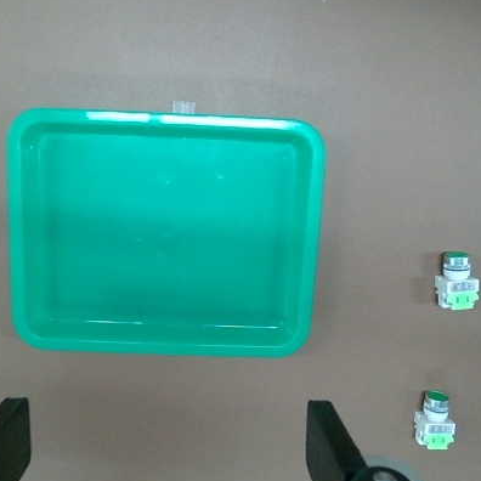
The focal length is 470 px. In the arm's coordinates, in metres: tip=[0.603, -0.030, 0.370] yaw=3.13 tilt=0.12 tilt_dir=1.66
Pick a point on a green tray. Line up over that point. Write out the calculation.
Green tray: pixel (164, 230)
Going straight down, the gripper lands at: (185, 219)
Offset right in the image ~ -0.025 m
Offset up in the image ~ -0.011 m
Image right, in the arm's axes = (cos(yaw), sin(yaw)) = (cos(3.13), sin(3.13)) = (-1.000, 0.012)
Image up, in the arm's axes = (-sin(yaw), cos(yaw)) = (-0.012, -1.000)
Move = offset right * image right + offset up * image up = -0.025 * (-1.000, 0.012) + (-0.011) * (-0.012, -1.000) = (0.025, 0.011) m
New position = tip + move = (0.603, -0.030) + (0.025, 0.011) = (0.628, -0.019) m
Length of the move = sqrt(0.025**2 + 0.011**2) = 0.027 m
Lined up already (within 0.02 m)? 0.027 >= 0.02, so no
